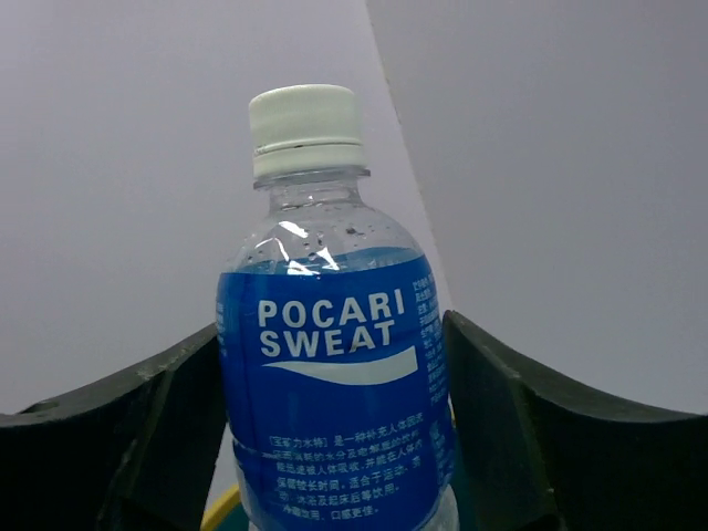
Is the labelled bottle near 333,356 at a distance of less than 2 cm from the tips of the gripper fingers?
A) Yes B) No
B
